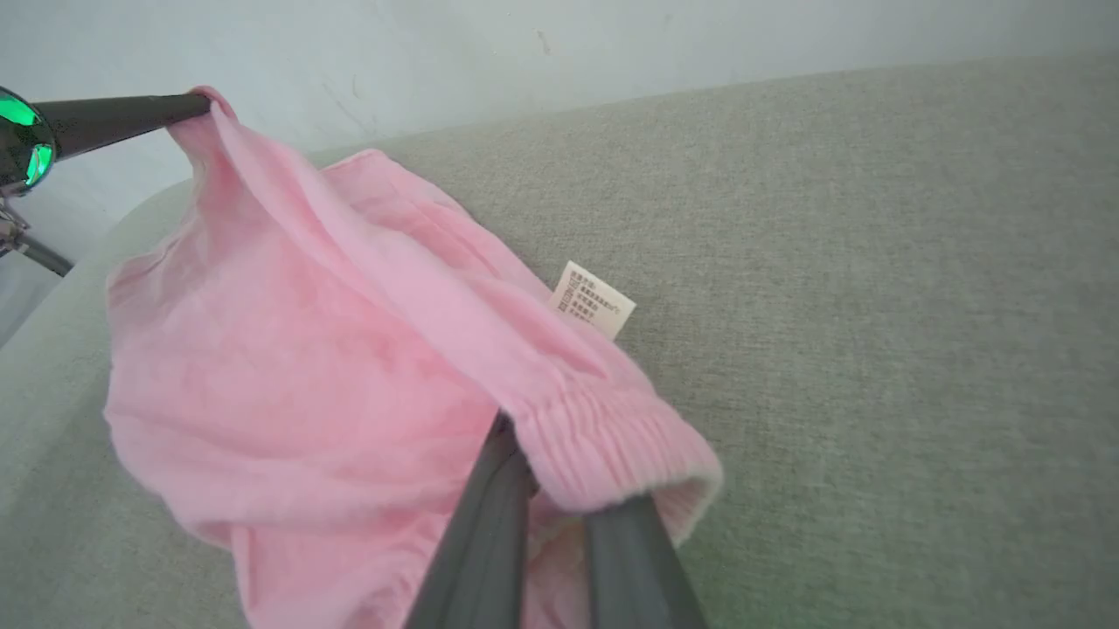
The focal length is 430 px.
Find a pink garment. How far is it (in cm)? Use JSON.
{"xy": [336, 326], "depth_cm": 18.3}
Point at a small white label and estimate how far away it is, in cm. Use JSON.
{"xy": [584, 298], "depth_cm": 14.3}
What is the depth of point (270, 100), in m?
0.509
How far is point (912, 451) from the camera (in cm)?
11.0
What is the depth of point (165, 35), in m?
0.457
